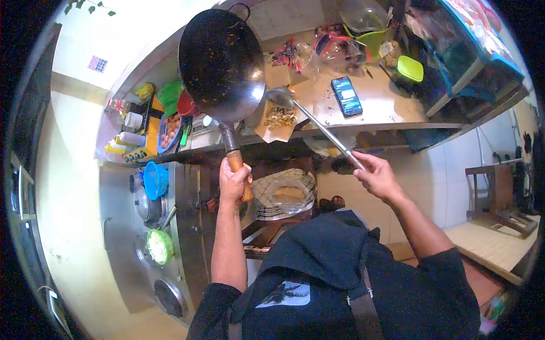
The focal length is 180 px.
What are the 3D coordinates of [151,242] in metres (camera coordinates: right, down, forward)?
(-0.812, 0.456, 0.835)

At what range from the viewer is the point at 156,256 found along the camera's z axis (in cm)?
81.1

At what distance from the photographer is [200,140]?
32.38 inches

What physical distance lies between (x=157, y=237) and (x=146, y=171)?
0.417 meters

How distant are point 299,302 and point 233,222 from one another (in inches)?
10.55

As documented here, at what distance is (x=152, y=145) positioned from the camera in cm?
87.1

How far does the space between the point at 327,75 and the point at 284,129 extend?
0.301 meters

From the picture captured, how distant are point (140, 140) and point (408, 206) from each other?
1.262m

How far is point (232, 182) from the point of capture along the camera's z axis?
402 millimetres

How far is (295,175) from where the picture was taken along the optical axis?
3.236ft

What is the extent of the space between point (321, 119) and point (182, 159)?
83.7 cm

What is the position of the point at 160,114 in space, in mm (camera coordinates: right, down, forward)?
(-706, -341, 832)

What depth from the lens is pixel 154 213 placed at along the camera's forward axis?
0.936m

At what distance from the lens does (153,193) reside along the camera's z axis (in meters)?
0.896

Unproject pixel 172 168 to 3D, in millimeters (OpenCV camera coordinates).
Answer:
(-626, -15, 907)

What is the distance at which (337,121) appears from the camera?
59.5 cm

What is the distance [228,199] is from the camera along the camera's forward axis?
40.4 centimetres

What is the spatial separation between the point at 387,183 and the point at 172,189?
3.439 ft
